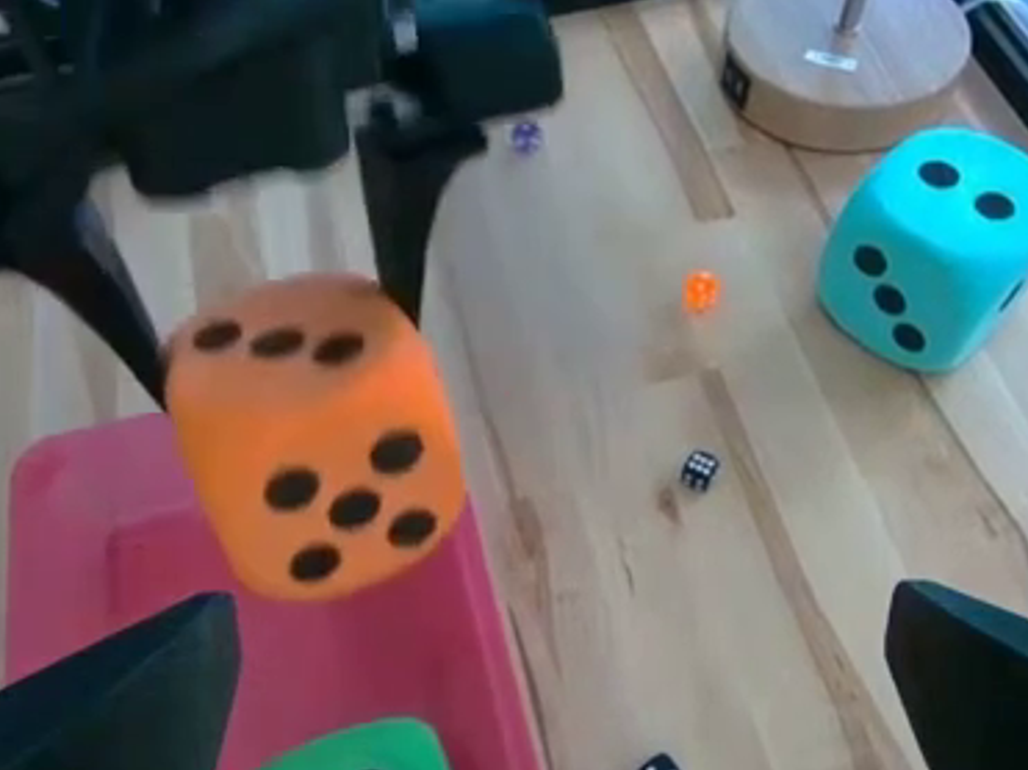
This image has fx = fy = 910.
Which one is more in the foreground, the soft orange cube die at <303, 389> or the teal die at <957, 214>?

the soft orange cube die

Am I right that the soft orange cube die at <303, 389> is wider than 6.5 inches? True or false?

false

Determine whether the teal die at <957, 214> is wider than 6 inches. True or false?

false

